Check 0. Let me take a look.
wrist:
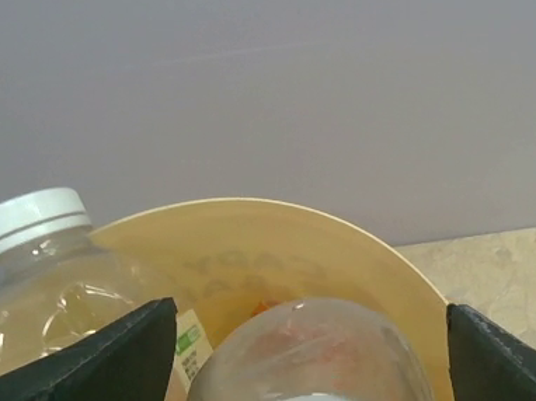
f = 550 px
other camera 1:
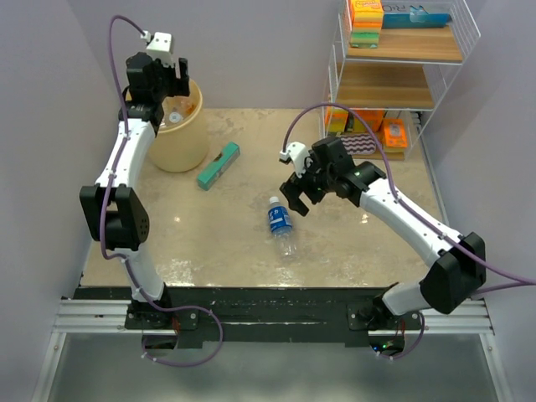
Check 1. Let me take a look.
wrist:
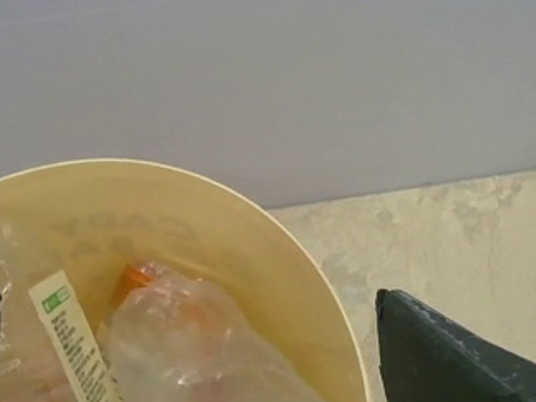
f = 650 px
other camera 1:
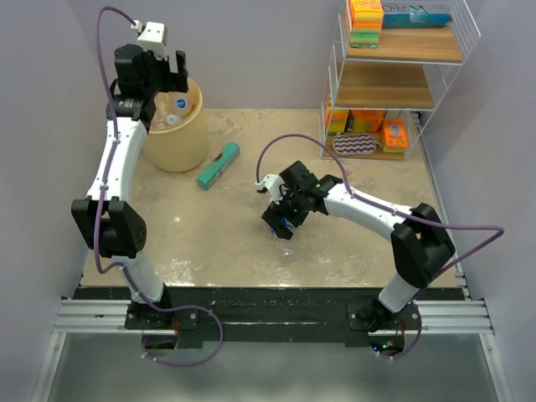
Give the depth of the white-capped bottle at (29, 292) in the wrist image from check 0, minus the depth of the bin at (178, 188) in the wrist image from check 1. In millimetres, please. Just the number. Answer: -110
